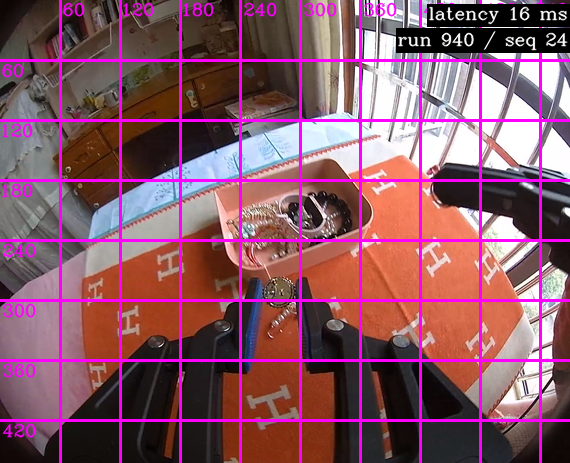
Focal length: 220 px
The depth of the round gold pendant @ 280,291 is 12.2 cm.
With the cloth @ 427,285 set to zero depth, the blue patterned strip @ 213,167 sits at 18.2 cm.
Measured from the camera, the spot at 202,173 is 40.4 cm away.
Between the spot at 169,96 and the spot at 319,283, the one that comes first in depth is the spot at 319,283.
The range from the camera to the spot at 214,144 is 113.0 cm.
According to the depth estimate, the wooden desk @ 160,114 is 85.4 cm from the camera.
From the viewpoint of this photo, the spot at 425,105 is 50.1 cm away.
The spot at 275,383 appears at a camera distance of 19.1 cm.
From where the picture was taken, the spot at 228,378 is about 19.8 cm away.
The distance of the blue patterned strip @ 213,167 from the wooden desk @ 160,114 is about 76.0 cm.
